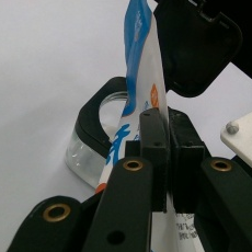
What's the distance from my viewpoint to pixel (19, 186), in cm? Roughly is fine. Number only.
21
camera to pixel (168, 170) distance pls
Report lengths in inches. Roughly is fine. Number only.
3
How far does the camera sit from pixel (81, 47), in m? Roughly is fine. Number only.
0.34
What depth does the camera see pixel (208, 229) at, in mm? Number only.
70
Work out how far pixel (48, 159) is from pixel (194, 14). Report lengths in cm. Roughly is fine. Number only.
18
